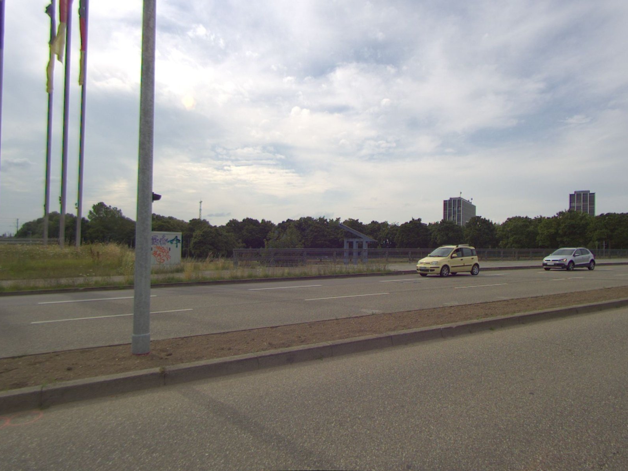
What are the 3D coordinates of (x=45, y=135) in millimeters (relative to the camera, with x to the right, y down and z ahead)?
(-20665, -7386, 30078)

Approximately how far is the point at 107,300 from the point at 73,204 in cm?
2242

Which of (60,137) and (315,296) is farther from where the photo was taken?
(60,137)

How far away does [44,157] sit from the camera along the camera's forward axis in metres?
30.0

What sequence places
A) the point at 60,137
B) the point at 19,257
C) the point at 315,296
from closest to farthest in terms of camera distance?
1. the point at 315,296
2. the point at 19,257
3. the point at 60,137

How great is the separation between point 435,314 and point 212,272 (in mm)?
12229

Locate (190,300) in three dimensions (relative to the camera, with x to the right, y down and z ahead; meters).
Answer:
(-3.30, 1.68, 10.37)

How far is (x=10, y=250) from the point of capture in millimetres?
21226

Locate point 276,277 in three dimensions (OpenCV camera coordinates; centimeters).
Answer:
(-174, 188, 1780)

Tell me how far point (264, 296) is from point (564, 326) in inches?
274

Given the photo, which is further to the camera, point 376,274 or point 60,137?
point 60,137

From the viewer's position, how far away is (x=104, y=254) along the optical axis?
2164 cm

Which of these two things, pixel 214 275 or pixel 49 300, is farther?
pixel 214 275

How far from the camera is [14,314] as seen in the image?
851cm

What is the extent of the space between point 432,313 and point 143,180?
199 inches

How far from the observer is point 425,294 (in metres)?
10.8

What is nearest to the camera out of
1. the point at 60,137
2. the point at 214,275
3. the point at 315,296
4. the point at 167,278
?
the point at 315,296

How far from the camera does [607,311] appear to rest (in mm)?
7872

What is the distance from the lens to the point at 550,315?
7468mm

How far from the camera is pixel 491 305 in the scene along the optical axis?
752 cm

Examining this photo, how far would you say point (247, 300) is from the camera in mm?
9906

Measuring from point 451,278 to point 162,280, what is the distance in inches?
460

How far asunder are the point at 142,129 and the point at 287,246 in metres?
18.8
